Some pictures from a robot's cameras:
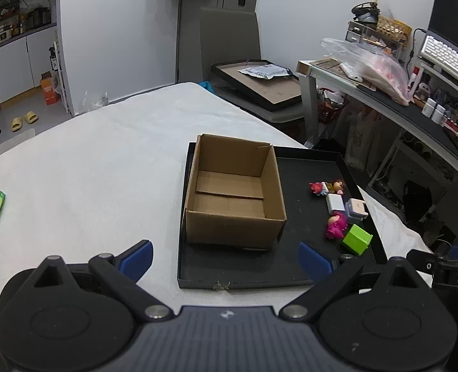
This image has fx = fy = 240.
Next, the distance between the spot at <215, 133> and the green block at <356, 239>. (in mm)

457 millimetres

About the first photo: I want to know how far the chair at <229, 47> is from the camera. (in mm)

993 millimetres

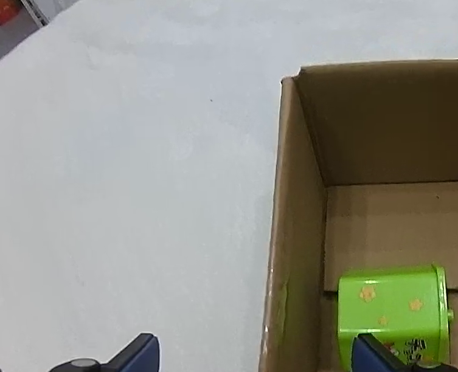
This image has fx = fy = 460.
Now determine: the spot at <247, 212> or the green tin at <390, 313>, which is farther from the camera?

the spot at <247, 212>

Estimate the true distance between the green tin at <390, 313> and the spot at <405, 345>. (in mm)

16 millimetres

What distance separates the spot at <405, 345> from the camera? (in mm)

173 millimetres

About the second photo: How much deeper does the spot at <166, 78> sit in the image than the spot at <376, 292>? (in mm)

219 millimetres

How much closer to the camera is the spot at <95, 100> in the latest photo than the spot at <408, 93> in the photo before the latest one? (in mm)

114 millimetres

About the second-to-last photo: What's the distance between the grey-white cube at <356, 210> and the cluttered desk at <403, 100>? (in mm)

341 millimetres

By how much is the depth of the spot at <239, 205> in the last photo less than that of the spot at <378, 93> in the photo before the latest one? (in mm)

210 millimetres

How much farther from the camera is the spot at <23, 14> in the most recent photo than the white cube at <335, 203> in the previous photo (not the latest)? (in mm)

1280 millimetres

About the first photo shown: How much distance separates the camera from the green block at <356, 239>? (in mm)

399 millimetres

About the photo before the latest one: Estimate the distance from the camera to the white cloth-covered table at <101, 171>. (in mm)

502 millimetres

